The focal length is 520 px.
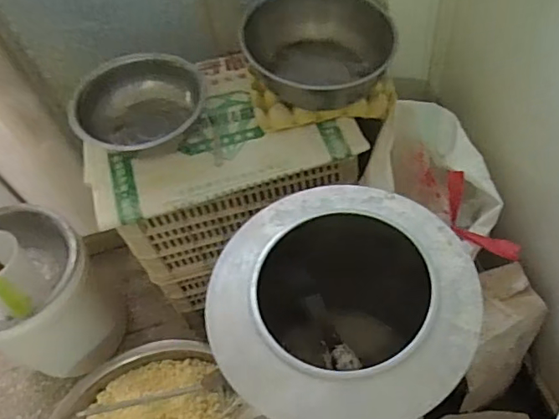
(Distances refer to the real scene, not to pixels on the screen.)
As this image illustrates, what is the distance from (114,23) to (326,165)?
20.75 inches

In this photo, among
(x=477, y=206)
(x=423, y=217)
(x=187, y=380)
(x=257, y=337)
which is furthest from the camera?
(x=187, y=380)

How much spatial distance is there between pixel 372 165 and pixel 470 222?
0.716ft

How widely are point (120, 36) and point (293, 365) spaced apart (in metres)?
0.853

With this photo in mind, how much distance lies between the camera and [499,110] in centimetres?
101.3

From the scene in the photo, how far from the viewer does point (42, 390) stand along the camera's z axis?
4.666 feet

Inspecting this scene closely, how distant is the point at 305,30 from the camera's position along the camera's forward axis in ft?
3.492

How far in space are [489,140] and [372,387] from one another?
2.215 feet

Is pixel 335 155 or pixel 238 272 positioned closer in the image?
pixel 238 272

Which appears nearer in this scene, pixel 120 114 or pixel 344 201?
pixel 344 201

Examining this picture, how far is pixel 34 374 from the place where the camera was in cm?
144.5

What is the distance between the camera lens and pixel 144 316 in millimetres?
1448

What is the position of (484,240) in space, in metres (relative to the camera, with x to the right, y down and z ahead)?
(0.377, 0.056, 0.916)

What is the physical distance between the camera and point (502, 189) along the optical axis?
107.4 cm

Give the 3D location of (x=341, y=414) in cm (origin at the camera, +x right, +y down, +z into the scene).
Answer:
(7.6, 24.4, 59.9)

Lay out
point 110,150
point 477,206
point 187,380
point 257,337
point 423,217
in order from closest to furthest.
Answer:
point 257,337, point 423,217, point 477,206, point 110,150, point 187,380

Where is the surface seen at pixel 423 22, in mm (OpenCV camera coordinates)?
(308, -392, 1110)

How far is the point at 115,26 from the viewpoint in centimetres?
116.3

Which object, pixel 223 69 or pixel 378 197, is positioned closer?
pixel 378 197

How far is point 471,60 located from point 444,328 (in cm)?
64.7

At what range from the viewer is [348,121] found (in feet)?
3.388

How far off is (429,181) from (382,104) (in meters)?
0.177

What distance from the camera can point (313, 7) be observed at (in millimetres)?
1044
